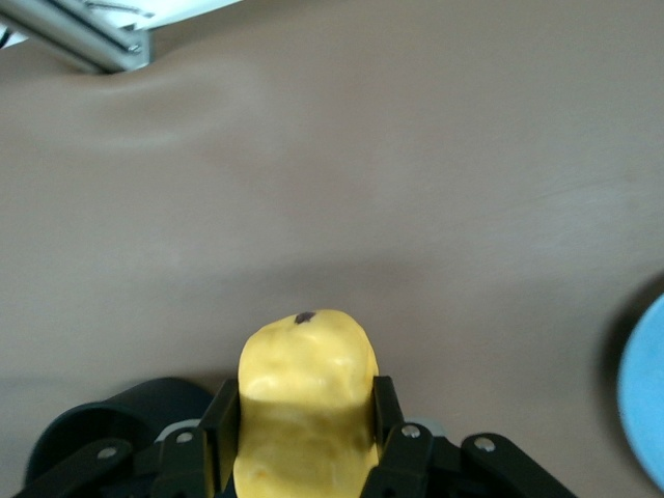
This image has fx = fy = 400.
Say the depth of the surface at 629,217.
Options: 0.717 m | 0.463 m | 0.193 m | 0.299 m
0.299 m
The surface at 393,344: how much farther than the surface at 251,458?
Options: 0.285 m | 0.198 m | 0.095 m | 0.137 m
0.198 m
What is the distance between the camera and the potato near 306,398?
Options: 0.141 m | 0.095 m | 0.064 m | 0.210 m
0.141 m
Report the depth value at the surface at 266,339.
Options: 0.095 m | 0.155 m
0.155 m
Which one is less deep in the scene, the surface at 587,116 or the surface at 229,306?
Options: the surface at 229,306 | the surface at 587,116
the surface at 587,116
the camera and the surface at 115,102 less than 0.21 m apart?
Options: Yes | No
No
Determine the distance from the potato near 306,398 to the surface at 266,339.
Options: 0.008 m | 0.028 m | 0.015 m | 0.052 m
0.028 m
